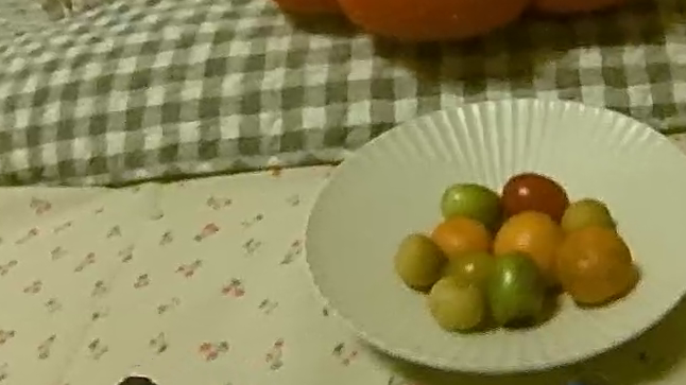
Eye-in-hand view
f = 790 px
(1) Someone directly behind the camera, looking where it looks, wants to face the red fruit at (x=526, y=190). Should they turn right or left?
Solution: Right
(2) Which way, right or left, should you tell someone standing in front of the camera and facing it to turn so the red fruit at (x=526, y=190) is straight ahead?
Solution: Left
(3) With y measured downward from the top of the image, whose center has the lower y number, the red fruit at (x=526, y=190) or the orange fruit at (x=597, y=267)?
Solution: The red fruit
(4) Moving your eyes downward from the top of the picture, which do you hit first: the orange fruit at (x=597, y=267) or the red fruit at (x=526, y=190)?
Solution: The red fruit
